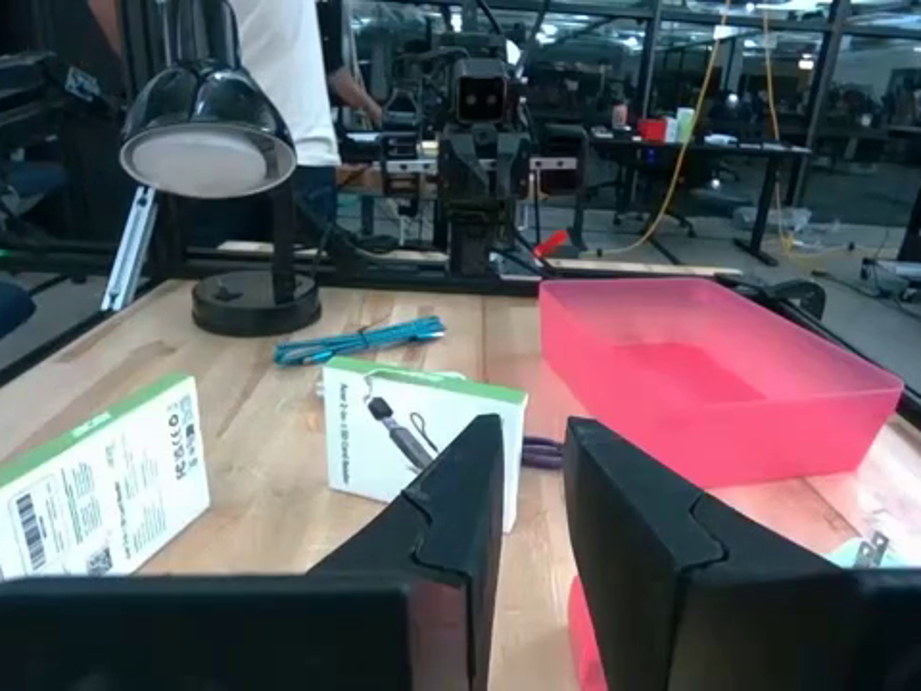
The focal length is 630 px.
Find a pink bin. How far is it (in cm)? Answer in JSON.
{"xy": [670, 334], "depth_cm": 64.7}
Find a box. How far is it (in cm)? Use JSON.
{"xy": [73, 511], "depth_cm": 26.9}
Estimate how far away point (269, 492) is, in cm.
37.8
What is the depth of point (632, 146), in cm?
437.6
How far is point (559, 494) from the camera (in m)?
0.396
